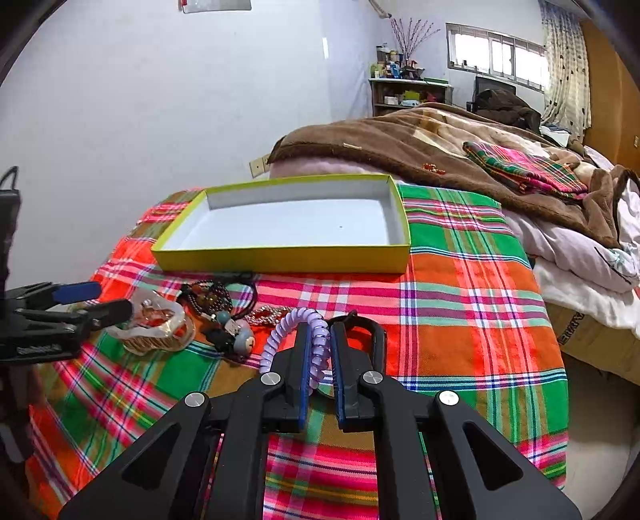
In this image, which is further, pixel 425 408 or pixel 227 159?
pixel 227 159

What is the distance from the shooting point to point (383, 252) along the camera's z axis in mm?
202

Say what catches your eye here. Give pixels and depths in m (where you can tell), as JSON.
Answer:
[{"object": "brown blanket", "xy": [399, 144], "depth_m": 0.505}, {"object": "lilac spiral band", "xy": [321, 340]}, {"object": "bed", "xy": [479, 288], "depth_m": 0.189}, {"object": "black bracelet", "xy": [379, 340]}, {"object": "shallow yellow-green box", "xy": [280, 260], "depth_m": 0.222}]

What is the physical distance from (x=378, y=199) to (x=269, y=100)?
45.34 inches

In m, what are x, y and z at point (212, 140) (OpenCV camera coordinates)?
(-0.474, -0.576, 0.928)

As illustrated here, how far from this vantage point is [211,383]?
0.509 feet

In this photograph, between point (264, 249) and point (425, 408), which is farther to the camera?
point (264, 249)

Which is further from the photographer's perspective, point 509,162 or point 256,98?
point 256,98

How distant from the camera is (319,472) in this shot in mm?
108

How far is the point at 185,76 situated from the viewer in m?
0.666

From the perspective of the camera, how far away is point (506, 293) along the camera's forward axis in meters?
0.179

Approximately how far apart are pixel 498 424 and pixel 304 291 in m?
0.189

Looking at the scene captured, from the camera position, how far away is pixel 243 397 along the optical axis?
0.064 m

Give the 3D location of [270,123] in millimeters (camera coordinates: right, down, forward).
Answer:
(-258, -782, 1151)

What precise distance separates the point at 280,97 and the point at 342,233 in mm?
1265

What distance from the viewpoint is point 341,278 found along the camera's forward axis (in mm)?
220

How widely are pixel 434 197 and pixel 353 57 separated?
1.980m

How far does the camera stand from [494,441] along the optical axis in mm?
40
